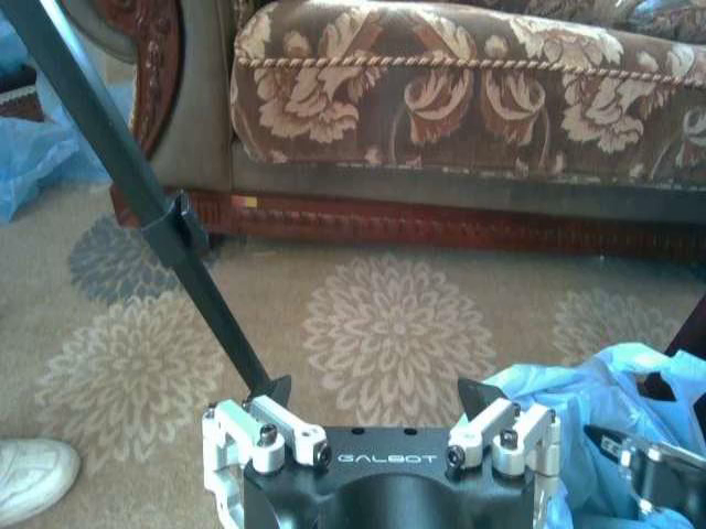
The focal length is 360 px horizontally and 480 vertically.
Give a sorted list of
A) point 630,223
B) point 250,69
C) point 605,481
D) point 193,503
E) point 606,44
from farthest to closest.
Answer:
point 630,223
point 606,44
point 250,69
point 193,503
point 605,481

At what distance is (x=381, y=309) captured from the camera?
35.00 inches

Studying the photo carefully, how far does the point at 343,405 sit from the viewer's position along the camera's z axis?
710 millimetres

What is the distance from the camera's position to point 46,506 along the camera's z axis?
0.540m

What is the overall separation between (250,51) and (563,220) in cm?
81.3

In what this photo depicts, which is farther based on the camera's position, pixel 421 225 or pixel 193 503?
pixel 421 225

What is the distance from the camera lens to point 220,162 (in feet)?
2.619

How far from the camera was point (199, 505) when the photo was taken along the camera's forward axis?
567 mm

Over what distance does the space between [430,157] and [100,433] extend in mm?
721

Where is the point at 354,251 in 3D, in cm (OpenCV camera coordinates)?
(-1.1, -3.5, 102.3)

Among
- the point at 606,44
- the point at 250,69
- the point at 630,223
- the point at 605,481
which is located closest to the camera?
the point at 605,481

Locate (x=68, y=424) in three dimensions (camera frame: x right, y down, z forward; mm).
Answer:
(-507, 207, 623)

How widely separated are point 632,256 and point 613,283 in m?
0.084

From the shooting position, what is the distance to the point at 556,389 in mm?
427

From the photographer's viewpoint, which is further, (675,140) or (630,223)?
(630,223)

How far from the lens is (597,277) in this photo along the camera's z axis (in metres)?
1.072

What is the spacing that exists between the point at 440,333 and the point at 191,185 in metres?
0.634

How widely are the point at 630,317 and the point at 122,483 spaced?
3.943 feet

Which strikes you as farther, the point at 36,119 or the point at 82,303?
the point at 36,119

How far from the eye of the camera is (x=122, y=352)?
2.401 feet

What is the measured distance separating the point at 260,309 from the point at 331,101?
39.4cm

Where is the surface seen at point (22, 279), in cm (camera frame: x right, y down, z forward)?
(-77.9, 2.0, 82.6)

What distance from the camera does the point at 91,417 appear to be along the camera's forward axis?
2.088 feet
